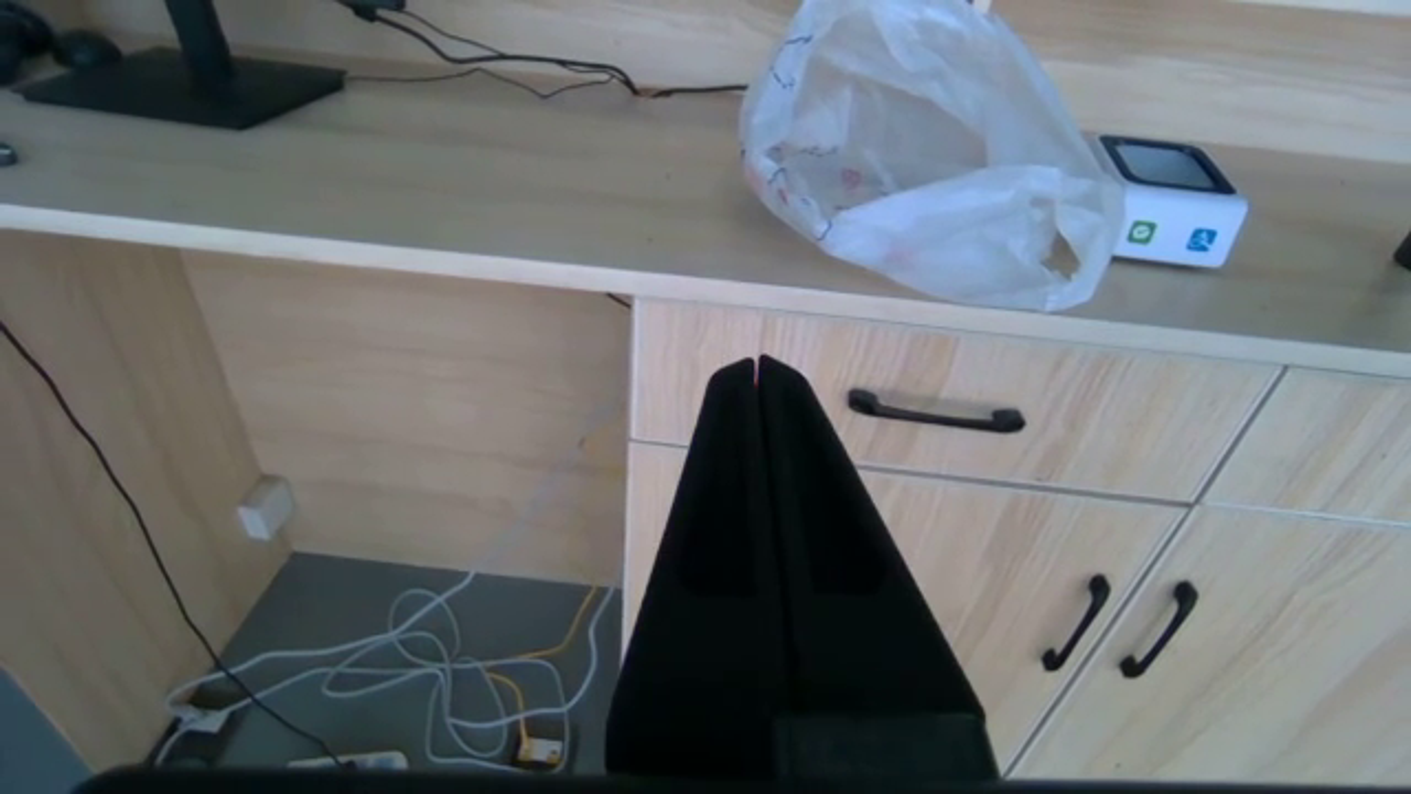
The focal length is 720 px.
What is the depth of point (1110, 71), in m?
0.832
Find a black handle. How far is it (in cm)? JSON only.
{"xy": [1054, 658], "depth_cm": 71.3}
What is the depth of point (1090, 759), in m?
0.824
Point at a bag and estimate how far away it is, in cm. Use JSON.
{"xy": [922, 164], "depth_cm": 65.8}
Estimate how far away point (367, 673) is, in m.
1.321
